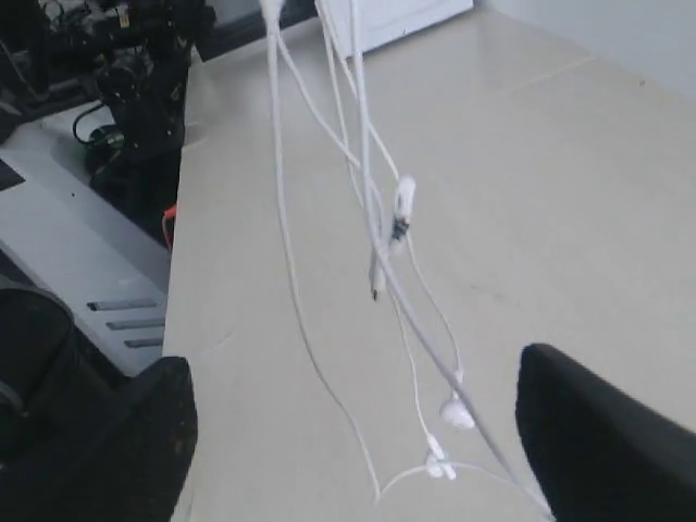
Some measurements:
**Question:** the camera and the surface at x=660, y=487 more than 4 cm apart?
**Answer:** Yes.

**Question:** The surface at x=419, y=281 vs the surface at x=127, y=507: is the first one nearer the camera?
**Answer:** No.

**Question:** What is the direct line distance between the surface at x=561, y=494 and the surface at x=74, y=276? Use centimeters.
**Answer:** Around 144.9 cm, point to point.

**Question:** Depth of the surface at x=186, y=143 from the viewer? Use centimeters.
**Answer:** Estimated at 109.2 cm.

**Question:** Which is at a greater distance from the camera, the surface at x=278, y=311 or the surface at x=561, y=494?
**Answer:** The surface at x=278, y=311 is the more distant one.

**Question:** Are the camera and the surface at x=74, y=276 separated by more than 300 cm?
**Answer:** No.

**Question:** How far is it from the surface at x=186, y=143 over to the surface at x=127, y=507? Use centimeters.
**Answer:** It's about 107.1 cm.

